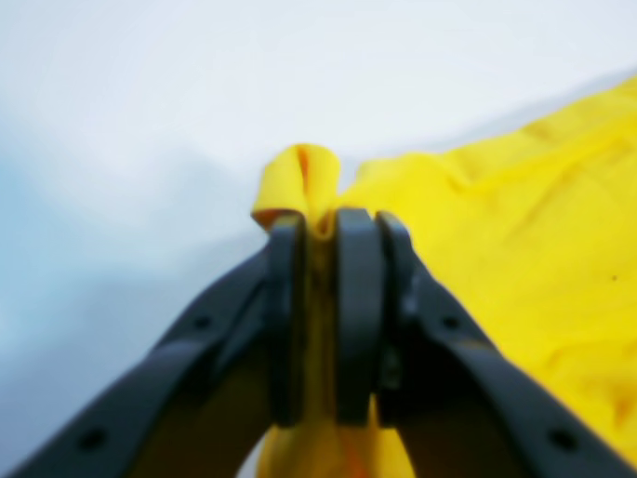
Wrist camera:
[request] Could you figure out which of pixel column 400, row 277 and pixel column 258, row 134 is farther away?
[reply] Of pixel column 400, row 277 and pixel column 258, row 134, the one farther from the camera is pixel column 258, row 134.
[request] What's the range from the camera to pixel column 205, row 423 (millimeters)?
[reply] The depth of pixel column 205, row 423 is 77 millimeters.
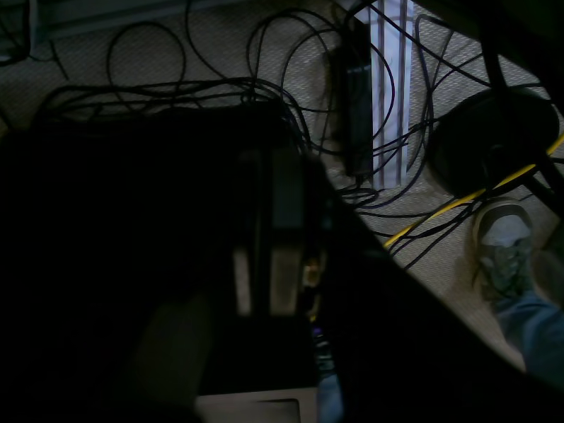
[request] Could you figure out which of pixel column 467, row 303 and pixel column 34, row 89 is farther away?
[reply] Of pixel column 467, row 303 and pixel column 34, row 89, the one farther from the camera is pixel column 467, row 303.
[request] What's the range from the camera to pixel column 501, row 238 (millimeters)?
[reply] The depth of pixel column 501, row 238 is 822 millimeters.
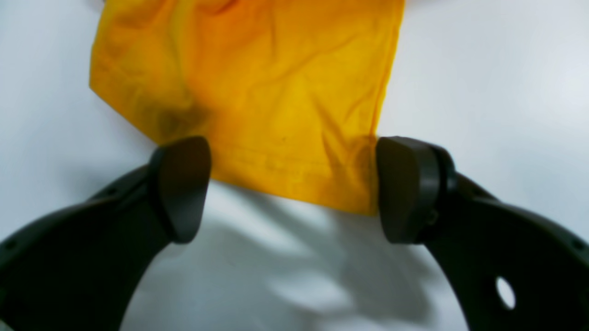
[request] What's the range from the camera to pixel column 278, row 88 (millimeters)?
[reply] The depth of pixel column 278, row 88 is 106 millimeters.
